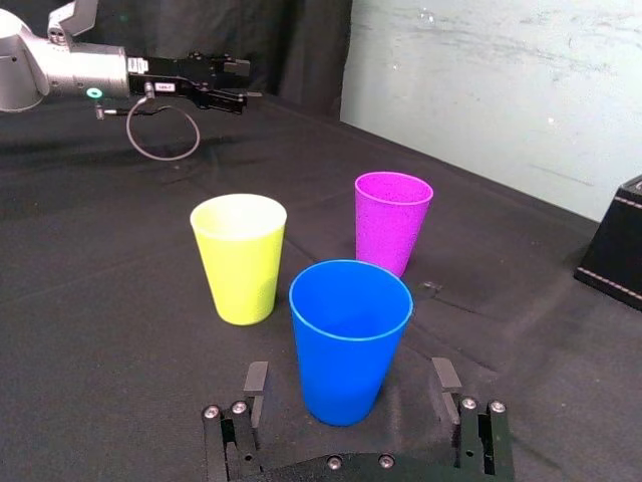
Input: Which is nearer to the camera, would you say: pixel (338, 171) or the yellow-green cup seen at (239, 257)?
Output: The yellow-green cup seen at (239, 257).
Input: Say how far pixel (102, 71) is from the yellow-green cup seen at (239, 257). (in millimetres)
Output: 318 mm.
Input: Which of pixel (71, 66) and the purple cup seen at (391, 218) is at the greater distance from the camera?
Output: Pixel (71, 66).
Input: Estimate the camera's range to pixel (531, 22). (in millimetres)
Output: 695 mm.
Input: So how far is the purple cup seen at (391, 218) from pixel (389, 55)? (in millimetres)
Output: 808 mm.
